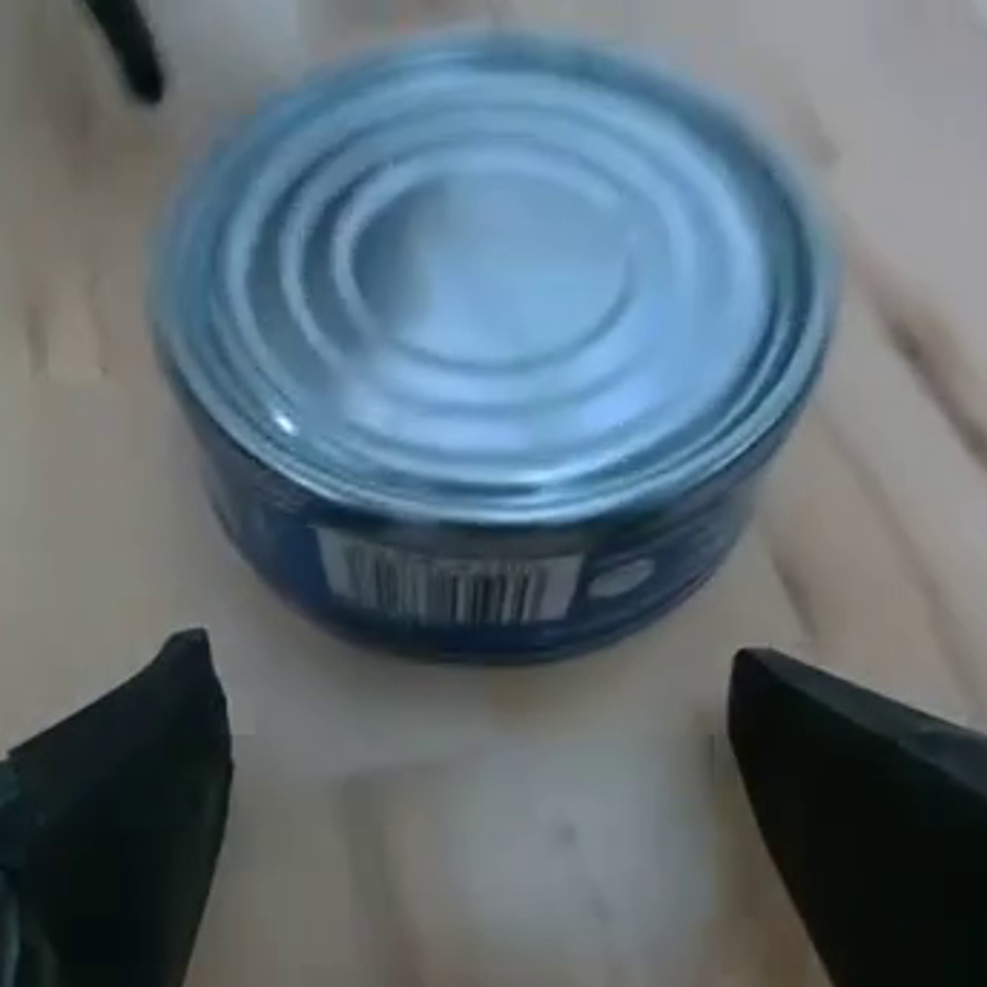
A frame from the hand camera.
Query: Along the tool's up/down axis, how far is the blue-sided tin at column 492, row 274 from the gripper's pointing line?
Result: In the gripper's own frame, the blue-sided tin's up/down displacement from the approach line is 0.045 m up.
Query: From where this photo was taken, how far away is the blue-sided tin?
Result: The camera depth at the blue-sided tin is 0.106 m.
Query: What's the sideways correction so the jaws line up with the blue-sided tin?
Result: Laterally, the blue-sided tin lies away from the gripper tips by 0.001 m left.
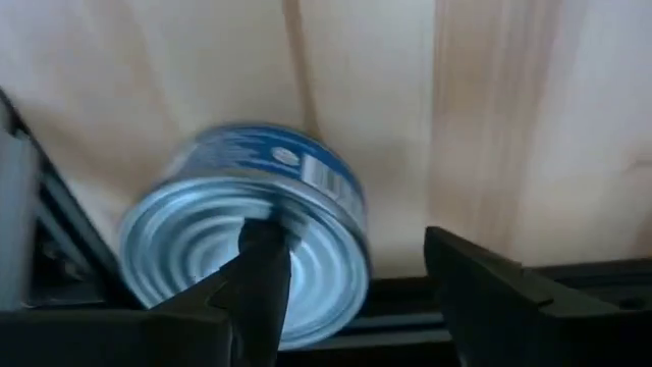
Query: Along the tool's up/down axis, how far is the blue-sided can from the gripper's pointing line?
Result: In the gripper's own frame, the blue-sided can's up/down displacement from the approach line is 0.028 m up.
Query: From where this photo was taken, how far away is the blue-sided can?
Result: The camera depth at the blue-sided can is 0.091 m.
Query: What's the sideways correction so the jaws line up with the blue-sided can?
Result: Laterally, the blue-sided can lies away from the gripper tips by 0.032 m left.
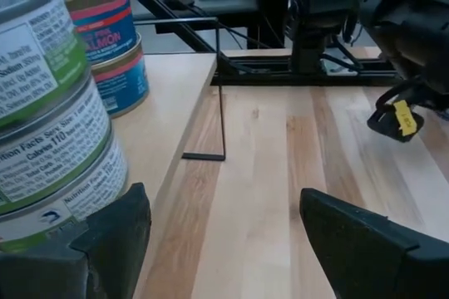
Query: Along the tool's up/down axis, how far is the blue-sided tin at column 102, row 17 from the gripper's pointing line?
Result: In the gripper's own frame, the blue-sided tin at column 102, row 17's up/down displacement from the approach line is 0.075 m up.
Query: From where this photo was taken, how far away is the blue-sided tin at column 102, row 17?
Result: The camera depth at the blue-sided tin at column 102, row 17 is 0.167 m.
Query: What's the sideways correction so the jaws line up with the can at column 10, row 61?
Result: Laterally, the can at column 10, row 61 lies away from the gripper tips by 0.069 m left.
